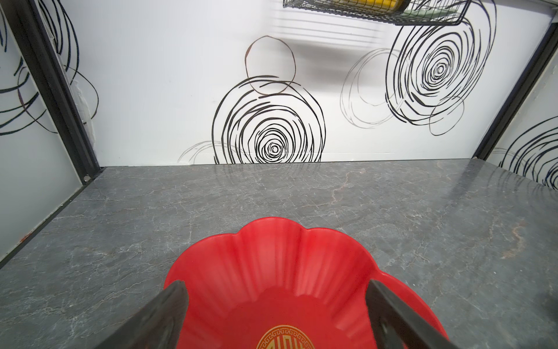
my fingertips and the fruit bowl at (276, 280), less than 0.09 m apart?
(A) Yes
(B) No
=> B
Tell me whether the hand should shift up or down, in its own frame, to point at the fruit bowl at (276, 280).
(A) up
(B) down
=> B
